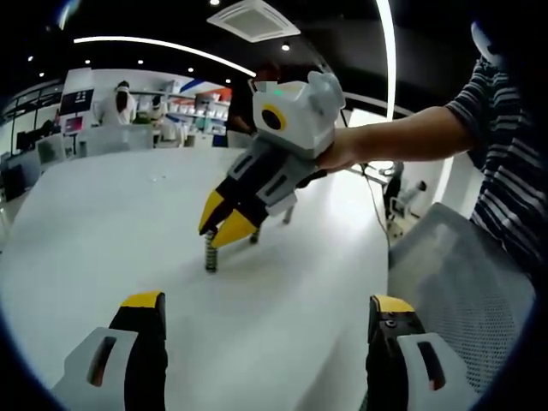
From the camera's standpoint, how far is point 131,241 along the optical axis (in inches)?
7.86

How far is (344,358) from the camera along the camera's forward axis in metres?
0.12

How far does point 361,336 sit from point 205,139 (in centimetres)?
334.7

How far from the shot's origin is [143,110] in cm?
315.0

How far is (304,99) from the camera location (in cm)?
11.7

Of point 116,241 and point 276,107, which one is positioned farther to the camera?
point 116,241

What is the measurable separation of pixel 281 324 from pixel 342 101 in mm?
215

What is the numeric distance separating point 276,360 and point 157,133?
9.675 ft

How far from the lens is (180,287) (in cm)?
16.7

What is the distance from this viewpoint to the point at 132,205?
0.924 ft

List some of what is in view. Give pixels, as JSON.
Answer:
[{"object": "grey mesh seat", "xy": [462, 265]}]

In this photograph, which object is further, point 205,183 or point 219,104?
point 219,104

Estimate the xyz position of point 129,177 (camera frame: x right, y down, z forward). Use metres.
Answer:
(-0.411, -0.102, 0.406)

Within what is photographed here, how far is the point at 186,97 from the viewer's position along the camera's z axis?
378.4 centimetres

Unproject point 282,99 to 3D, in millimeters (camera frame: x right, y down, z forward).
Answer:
(9, -89, 124)

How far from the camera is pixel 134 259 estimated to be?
176 millimetres

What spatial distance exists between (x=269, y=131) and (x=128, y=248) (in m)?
0.23

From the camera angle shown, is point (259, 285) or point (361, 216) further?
point (361, 216)
